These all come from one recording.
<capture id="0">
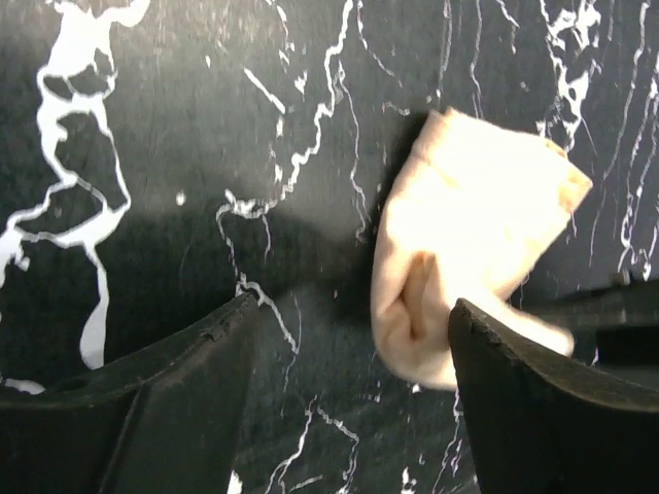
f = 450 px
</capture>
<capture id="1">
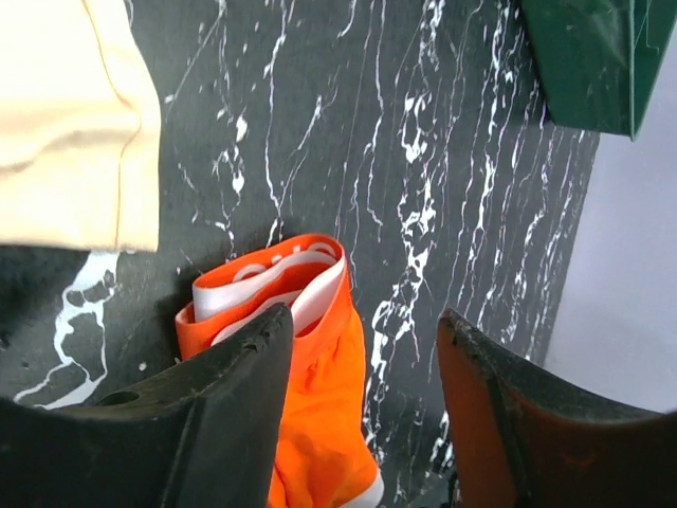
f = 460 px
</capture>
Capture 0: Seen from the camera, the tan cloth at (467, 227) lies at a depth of 7.0 inches.
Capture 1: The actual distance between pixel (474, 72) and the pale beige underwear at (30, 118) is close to 11.3 inches.
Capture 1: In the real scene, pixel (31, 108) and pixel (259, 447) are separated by 4.2 inches, point to point.
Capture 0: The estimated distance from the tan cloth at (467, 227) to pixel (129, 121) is 4.9 inches.
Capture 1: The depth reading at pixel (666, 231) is 26.0 inches.
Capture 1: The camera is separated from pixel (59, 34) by 5.2 inches.
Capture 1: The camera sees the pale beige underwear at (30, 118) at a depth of 5.0 inches.
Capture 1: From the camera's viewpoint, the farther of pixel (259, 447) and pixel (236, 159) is pixel (236, 159).
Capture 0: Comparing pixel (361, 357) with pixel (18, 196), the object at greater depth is pixel (361, 357).
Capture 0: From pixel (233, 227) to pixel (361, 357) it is 3.4 inches.
